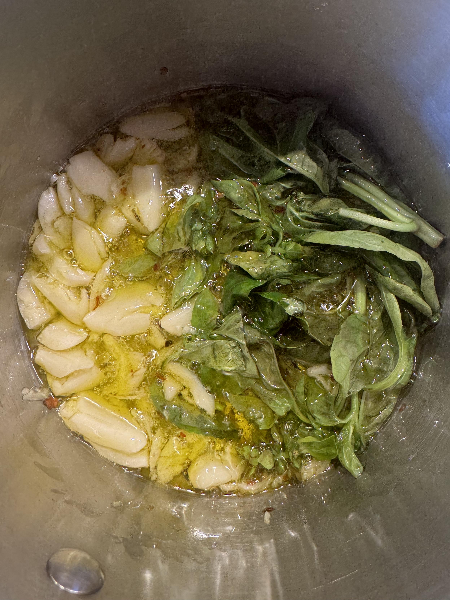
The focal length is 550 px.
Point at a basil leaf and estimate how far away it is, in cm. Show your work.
Location: (380, 247)
Edges: (309, 233), (434, 283)
Size in the image = √((434 - 309)² + (283 - 233)²) = 135 px
Physical size ≈ 4.5 cm
Distance from the camera = focal length · physical size / size in the image = 550 · 4.5 / 135 = 18.3 cm
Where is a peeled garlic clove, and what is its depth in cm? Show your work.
Location: (102, 423)
Edges: (63, 402), (144, 447)
Size in the image = √((144 - 63)² + (447 - 402)²) = 93 px
Physical size ≈ 3.4 cm
Distance from the camera = focal length · physical size / size in the image = 550 · 3.4 / 93 = 20.1 cm
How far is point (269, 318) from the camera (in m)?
0.19
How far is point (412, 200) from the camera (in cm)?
20.2
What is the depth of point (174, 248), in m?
0.20
